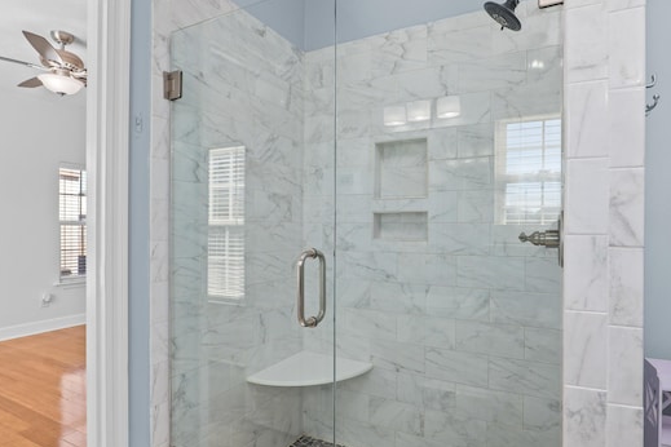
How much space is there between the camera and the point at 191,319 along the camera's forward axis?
1.71 m

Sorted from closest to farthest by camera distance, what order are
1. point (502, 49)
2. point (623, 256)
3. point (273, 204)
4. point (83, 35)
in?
point (623, 256), point (502, 49), point (273, 204), point (83, 35)

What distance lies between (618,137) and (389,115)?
0.84m

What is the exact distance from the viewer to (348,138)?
1605mm

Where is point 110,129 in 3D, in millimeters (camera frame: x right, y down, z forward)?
(-764, -318, 1500)

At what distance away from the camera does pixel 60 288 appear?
5.12m

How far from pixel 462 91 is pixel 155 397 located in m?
1.58

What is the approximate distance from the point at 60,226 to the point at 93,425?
14.4ft

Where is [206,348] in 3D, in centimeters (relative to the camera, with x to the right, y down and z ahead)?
(-51, 50, 171)

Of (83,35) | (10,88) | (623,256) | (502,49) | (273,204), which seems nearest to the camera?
(623,256)

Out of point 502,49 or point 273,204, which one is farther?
point 273,204

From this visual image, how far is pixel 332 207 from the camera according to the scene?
158 cm

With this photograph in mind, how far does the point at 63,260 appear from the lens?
521 cm

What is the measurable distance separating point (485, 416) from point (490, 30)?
1317 mm

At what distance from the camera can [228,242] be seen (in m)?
1.66

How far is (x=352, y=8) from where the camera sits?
64.0 inches

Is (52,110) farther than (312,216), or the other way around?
(52,110)

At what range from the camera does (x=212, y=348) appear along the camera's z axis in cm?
170

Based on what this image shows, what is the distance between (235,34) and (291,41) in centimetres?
24

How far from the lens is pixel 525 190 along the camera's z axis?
4.24ft

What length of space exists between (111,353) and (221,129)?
0.90m

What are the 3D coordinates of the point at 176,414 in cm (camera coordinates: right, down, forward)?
(-61, 74, 167)

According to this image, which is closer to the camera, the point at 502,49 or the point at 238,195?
the point at 502,49
